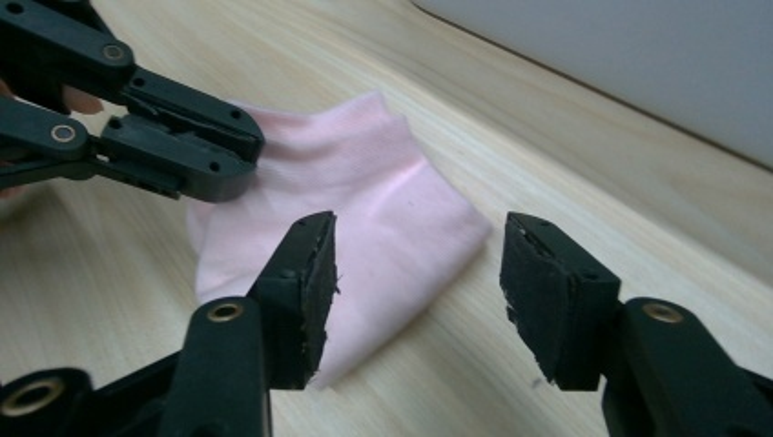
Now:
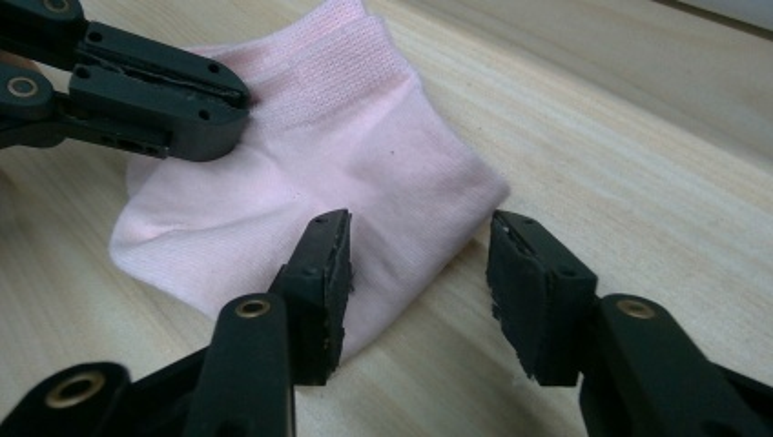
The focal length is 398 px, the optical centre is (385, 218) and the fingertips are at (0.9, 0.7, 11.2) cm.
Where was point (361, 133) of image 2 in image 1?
[384, 194]
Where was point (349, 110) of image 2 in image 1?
[378, 177]
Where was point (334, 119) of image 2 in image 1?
[366, 182]
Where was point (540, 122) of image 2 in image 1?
[511, 186]
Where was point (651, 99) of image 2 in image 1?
[599, 176]
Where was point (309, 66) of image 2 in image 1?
[351, 142]
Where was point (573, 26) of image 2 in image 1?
[546, 113]
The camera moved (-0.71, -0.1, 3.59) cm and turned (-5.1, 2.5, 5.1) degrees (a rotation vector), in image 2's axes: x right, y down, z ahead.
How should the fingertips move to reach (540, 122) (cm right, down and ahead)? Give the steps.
In image 1: (511, 186)
Lens distortion: small
With the camera's turn undone = (511, 186) rotated by (5.1, -2.5, -5.1) degrees = (489, 140)
Parallax in x = 489 - 540 = -51 px
Pixels from centre = 489 - 385 = 104 px
Depth = (focal length * move right - pixels from centre * move ahead) / parallax = (398 * (-0.71) - 104 * 3.59) / (-51) = (-282.58 - 373.36) / (-51) = -655.94 / (-51) = 12.9 cm
Right of the camera = (x - centre x) * depth / focal length = (540 - 385) * 12.9 / 398 = 5.0 cm
Down from the camera = (y - centre y) * depth / focal length = (122 - 218) * 12.9 / 398 = -3.1 cm
Offset = (right, down, depth) - fingertips = (5.0, -3.1, 12.9) - (0.9, 0.7, 11.2) = (4.1, -3.8, 1.7) cm
Would closing now pinch that exact spot? no
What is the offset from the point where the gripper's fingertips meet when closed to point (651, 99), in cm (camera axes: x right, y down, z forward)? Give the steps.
In image 1: (599, 176)
Lens distortion: small
With the camera's turn undone = (599, 176) rotated by (5.1, -2.5, -5.1) degrees = (574, 123)
Parallax in x = 574 - 651 = -77 px
Pixels from centre = 574 - 385 = 189 px
Depth = (focal length * move right - pixels from centre * move ahead) / parallax = (398 * (-0.71) - 189 * 3.59) / (-77) = (-282.58 - 678.51) / (-77) = -961.09 / (-77) = 12.5 cm
Right of the camera: about 8.5 cm
Down from the camera: about -3.8 cm
Offset = (right, down, depth) - fingertips = (8.5, -3.8, 12.5) - (0.9, 0.7, 11.2) = (7.6, -4.5, 1.3) cm
Would closing now pinch that exact spot? no
